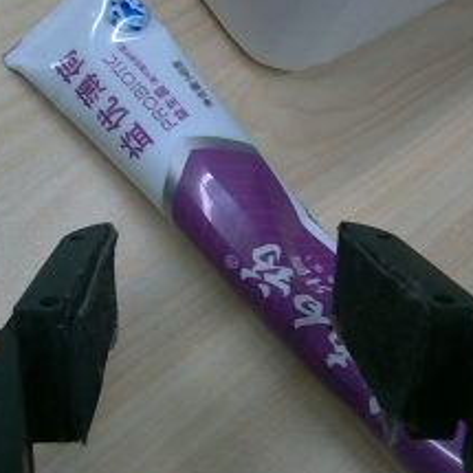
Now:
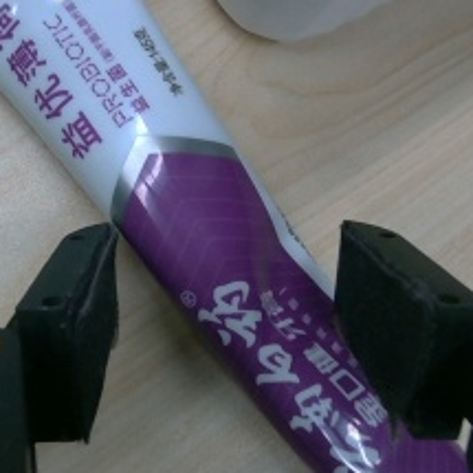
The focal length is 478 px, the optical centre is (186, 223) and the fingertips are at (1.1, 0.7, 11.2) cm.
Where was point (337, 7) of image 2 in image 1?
[333, 40]
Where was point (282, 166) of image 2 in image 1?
[300, 168]
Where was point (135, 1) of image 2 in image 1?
[172, 42]
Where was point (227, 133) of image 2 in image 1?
[250, 138]
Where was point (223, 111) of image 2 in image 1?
[248, 126]
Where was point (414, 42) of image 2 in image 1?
[398, 70]
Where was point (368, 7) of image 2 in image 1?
[357, 43]
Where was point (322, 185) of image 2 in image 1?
[334, 183]
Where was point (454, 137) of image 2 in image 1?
[441, 142]
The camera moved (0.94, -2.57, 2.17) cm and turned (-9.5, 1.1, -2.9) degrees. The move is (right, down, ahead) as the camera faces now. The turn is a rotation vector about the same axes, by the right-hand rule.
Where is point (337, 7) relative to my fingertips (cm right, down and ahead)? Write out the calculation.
In image 1: (333, 40)
Lens distortion: small
Corrected for the turn = (333, 40) rotated by (9.5, -1.1, 2.9) degrees = (346, -48)
Shift in y = -48 - 7 = -55 px
Pixels from centre = -48 - 223 = -271 px
Depth = (focal length * move down - pixels from centre * move ahead) / shift = (478 * (-2.57) - (-271) * 2.17) / (-55) = (-1228.46 - (-588.07)) / (-55) = -640.39 / (-55) = 11.6 cm
Right of the camera = (x - centre x) * depth / focal length = (337 - 186) * 11.6 / 478 = 3.7 cm
Down from the camera = (y - centre y) * depth / focal length = (7 - 223) * 11.6 / 478 = -5.2 cm
Offset = (right, down, depth) - fingertips = (3.7, -5.2, 11.6) - (1.1, 0.7, 11.2) = (2.6, -5.9, 0.4) cm
Between the fingers? no
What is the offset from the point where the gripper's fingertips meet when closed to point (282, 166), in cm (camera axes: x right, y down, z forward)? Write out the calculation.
In image 1: (300, 168)
Lens distortion: small
Corrected for the turn = (300, 168) rotated by (9.5, -1.1, 2.9) degrees = (299, 92)
Shift in y = 92 - 166 = -74 px
Pixels from centre = 92 - 223 = -131 px
Depth = (focal length * move down - pixels from centre * move ahead) / shift = (478 * (-2.57) - (-131) * 2.17) / (-74) = (-1228.46 - (-284.27)) / (-74) = -944.19 / (-74) = 12.8 cm
Right of the camera = (x - centre x) * depth / focal length = (282 - 186) * 12.8 / 478 = 2.6 cm
Down from the camera = (y - centre y) * depth / focal length = (166 - 223) * 12.8 / 478 = -1.5 cm
Offset = (right, down, depth) - fingertips = (2.6, -1.5, 12.8) - (1.1, 0.7, 11.2) = (1.5, -2.2, 1.6) cm
Between the fingers? no
